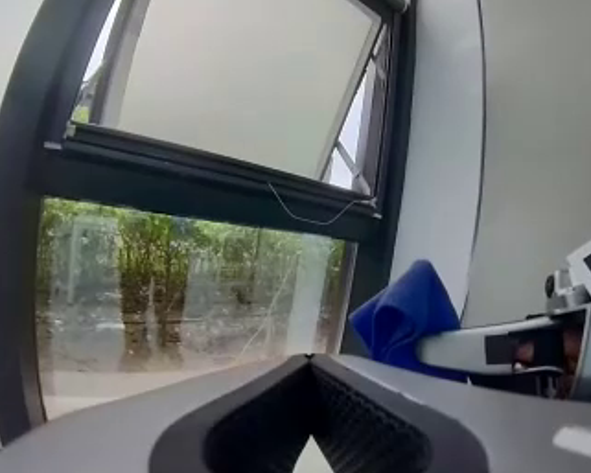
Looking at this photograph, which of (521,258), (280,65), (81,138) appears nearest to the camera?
(81,138)

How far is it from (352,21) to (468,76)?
480 mm

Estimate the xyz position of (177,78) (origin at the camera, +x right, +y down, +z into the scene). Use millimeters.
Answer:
(-338, -443, 690)

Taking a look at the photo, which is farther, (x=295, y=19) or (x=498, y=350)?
(x=295, y=19)

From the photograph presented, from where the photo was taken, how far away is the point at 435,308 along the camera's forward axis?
19.7 cm

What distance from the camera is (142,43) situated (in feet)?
2.008

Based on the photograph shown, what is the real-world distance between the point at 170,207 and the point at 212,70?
1.530ft

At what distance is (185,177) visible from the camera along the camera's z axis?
52.6 centimetres

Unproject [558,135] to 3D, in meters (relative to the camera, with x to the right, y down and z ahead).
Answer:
(0.586, -0.224, 0.447)

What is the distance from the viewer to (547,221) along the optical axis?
468mm

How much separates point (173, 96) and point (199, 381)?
0.824m

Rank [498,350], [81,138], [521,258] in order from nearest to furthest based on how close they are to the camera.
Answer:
[498,350], [81,138], [521,258]

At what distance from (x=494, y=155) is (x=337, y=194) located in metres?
0.421

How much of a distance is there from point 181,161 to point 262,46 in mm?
515

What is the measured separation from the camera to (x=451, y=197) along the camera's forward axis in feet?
2.227

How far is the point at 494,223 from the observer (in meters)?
0.575

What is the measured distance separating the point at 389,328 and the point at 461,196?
2.011 feet

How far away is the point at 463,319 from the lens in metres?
0.615

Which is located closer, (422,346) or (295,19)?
(422,346)

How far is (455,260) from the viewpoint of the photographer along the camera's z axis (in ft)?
2.142

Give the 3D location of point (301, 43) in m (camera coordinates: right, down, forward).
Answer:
(0.011, -0.639, 0.802)

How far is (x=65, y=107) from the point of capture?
384 mm
